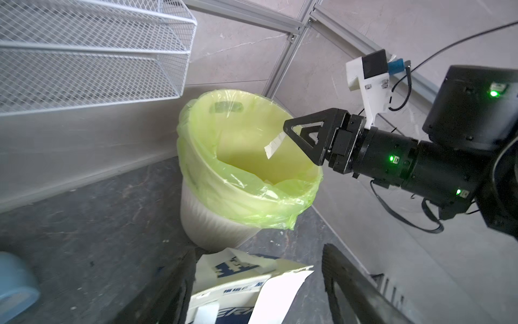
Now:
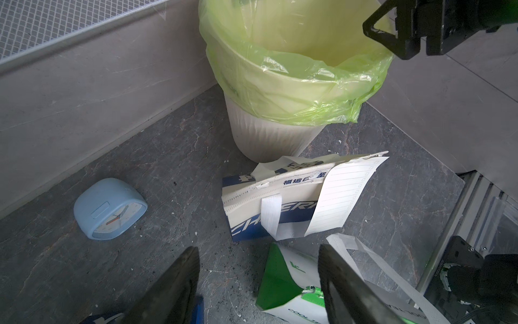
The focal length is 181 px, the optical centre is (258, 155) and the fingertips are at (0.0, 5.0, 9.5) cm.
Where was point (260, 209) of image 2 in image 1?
[194, 318]
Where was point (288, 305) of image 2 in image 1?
out of view
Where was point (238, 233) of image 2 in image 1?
out of view
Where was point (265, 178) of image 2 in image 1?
[207, 287]
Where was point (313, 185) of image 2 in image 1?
[250, 293]
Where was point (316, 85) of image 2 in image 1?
[263, 201]
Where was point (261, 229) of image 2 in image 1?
out of view
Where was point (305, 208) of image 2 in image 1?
[240, 314]
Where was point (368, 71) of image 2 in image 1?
[301, 196]
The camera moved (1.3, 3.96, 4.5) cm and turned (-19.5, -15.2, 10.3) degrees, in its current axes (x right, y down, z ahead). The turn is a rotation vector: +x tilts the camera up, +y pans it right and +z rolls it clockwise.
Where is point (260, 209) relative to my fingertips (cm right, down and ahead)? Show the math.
In image 1: (194, 318)
Lens distortion: small, but non-square pixels can throw off triangulation
Depth by eye ≈ 23.3 cm
Right of the camera ≈ 0.3 cm
Down from the camera ≈ 6.5 cm
Offset = (right, down, depth) - fingertips = (0.3, 6.5, 23.3) - (0.0, 5.0, 9.5) = (0.3, 1.5, 13.8) cm
If I closed now, would that point be between the fingertips? no
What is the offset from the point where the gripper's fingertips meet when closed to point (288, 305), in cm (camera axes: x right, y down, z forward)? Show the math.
In image 1: out of view, so can't triangulate
Depth by eye ≈ 19.2 cm
Right of the camera ≈ 3.2 cm
Down from the camera ≈ 14.9 cm
Offset = (right, down, depth) - fingertips = (3.2, 14.9, 19.2) - (0.0, 5.0, 9.5) = (3.2, 9.9, 9.7) cm
If I closed now, would that point be between the fingertips? no
